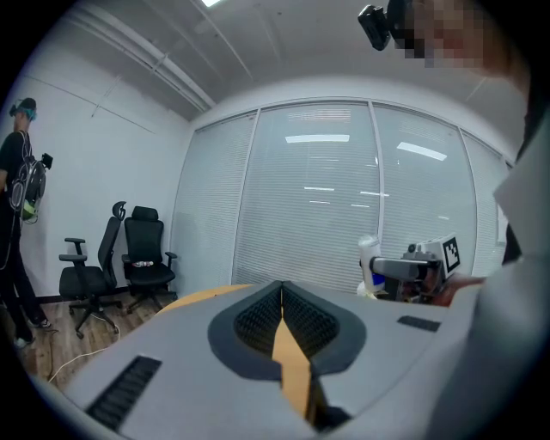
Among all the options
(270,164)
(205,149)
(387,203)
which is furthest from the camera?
(205,149)

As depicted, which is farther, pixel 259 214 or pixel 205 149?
pixel 205 149

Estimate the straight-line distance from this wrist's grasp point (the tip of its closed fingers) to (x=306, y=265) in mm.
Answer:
858

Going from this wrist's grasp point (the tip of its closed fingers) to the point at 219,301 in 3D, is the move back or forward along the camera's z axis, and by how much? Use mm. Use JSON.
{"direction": "back", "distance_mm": 31}

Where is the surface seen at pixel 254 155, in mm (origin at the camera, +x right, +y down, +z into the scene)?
(-199, -591, 1111)

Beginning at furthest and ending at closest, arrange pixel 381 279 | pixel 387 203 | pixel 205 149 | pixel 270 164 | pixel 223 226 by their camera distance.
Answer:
pixel 205 149 → pixel 223 226 → pixel 270 164 → pixel 387 203 → pixel 381 279

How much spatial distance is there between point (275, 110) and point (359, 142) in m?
0.878

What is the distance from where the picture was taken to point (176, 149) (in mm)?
1481

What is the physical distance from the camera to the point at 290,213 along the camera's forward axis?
96.5cm

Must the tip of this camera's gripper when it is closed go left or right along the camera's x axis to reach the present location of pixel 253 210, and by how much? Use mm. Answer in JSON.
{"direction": "left", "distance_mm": 195}

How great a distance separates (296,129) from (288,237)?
3.068 feet

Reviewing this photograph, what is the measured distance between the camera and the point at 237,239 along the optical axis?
1091 millimetres

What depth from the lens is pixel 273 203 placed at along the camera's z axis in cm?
101.4

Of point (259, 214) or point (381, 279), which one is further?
point (259, 214)

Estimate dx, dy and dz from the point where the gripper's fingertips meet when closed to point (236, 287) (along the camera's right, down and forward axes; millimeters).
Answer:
(-265, 389, 656)

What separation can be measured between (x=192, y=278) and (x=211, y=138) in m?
1.672

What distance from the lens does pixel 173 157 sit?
1.466m

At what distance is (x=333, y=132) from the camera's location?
899mm

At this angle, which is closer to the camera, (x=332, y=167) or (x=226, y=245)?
(x=332, y=167)

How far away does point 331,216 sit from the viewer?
867 millimetres

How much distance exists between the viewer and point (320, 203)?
0.900 meters

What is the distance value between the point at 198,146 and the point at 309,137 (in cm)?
140.7

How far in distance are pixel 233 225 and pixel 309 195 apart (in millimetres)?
693

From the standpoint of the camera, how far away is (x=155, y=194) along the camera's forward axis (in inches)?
52.60

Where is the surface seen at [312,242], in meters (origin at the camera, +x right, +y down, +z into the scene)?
(0.255, 0.167, 0.896)

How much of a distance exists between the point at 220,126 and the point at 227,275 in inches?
66.77

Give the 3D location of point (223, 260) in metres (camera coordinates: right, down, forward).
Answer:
(-0.498, 0.387, 1.128)
